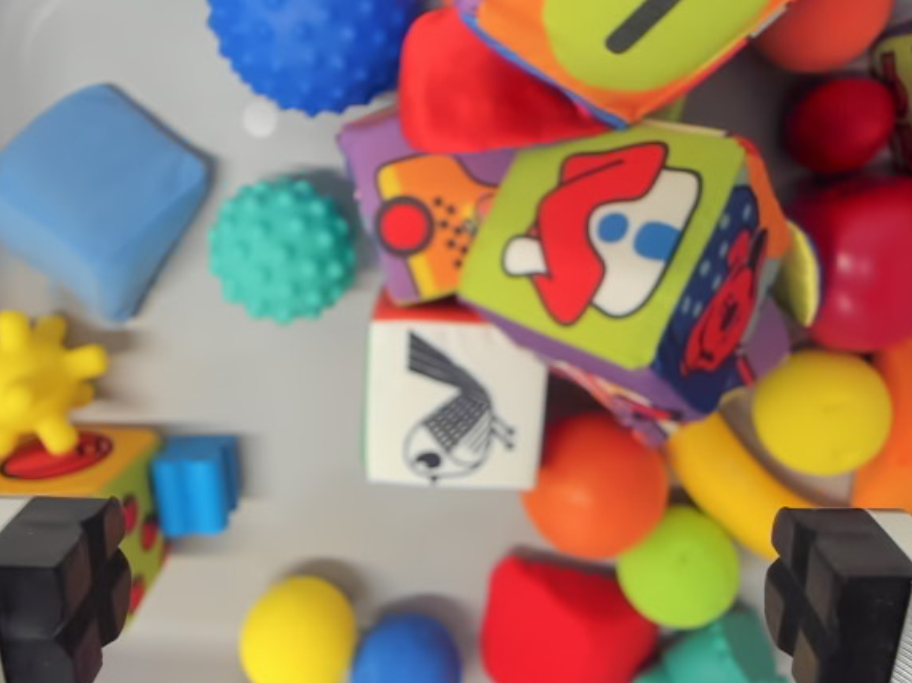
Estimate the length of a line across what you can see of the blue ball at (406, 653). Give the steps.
Actual size ≈ 5.4 cm
Edges: (358, 653), (457, 653)
Size in pixels = 457 - 358 = 99 px
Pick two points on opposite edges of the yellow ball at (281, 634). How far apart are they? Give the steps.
Actual size ≈ 5.9 cm
Edges: (241, 634), (355, 634)
Size in pixels = 355 - 241 = 114 px
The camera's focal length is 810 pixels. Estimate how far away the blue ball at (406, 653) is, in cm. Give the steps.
Distance from the camera = focal length * actual size / size in pixels = 810 * 5.4 / 99 = 44.2 cm
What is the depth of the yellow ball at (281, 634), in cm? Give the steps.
Distance from the camera = focal length * actual size / size in pixels = 810 * 5.9 / 114 = 41.9 cm
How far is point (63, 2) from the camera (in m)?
0.388
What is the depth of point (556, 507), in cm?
38.1
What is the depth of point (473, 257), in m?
0.282
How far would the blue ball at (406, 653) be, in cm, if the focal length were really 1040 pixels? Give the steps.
Distance from the camera = focal length * actual size / size in pixels = 1040 * 5.4 / 99 = 56.7 cm
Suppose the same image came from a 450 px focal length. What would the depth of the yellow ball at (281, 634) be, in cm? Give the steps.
Distance from the camera = focal length * actual size / size in pixels = 450 * 5.9 / 114 = 23.3 cm
